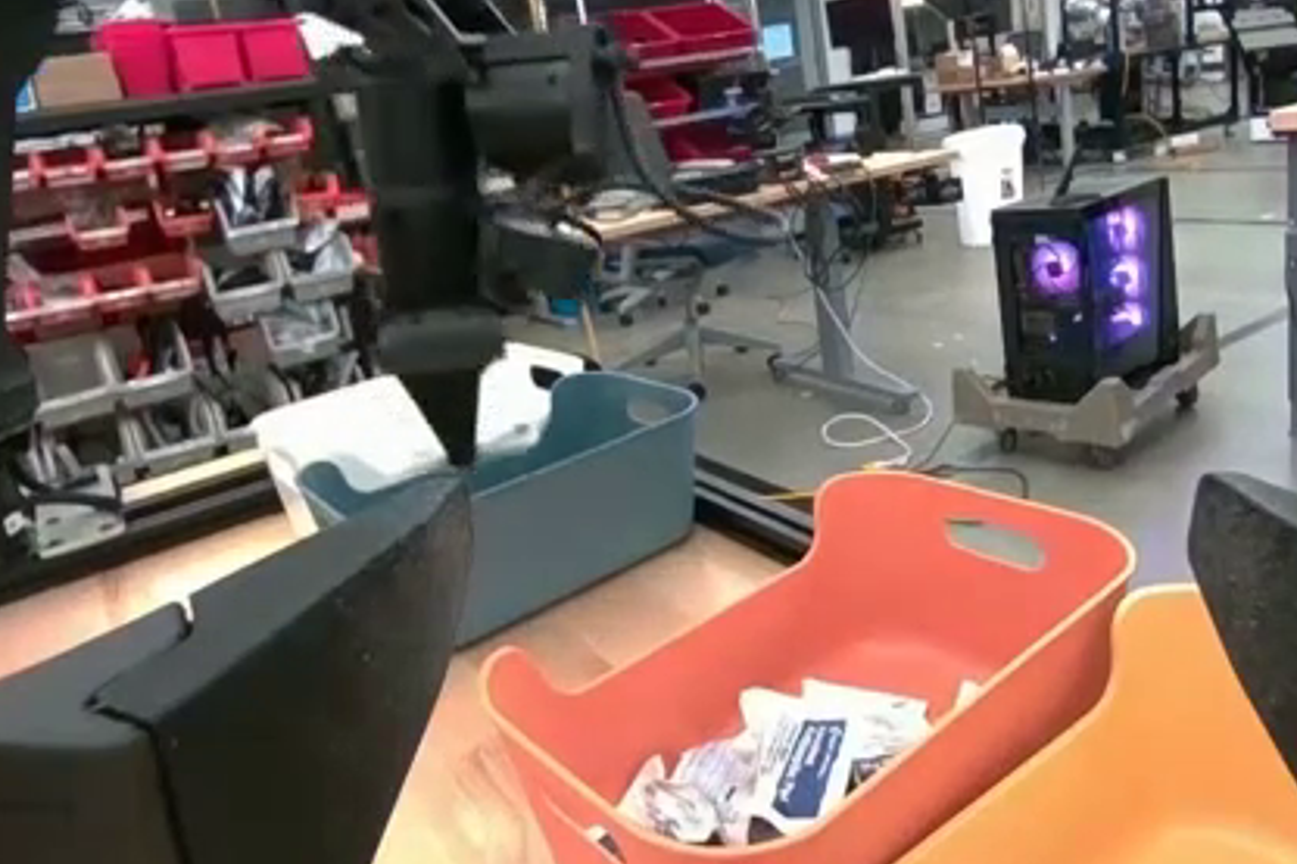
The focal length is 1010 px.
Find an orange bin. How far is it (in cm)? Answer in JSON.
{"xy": [902, 616], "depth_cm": 44.0}
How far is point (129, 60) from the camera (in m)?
1.789
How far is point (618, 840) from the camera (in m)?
0.266
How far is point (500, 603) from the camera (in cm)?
50.7
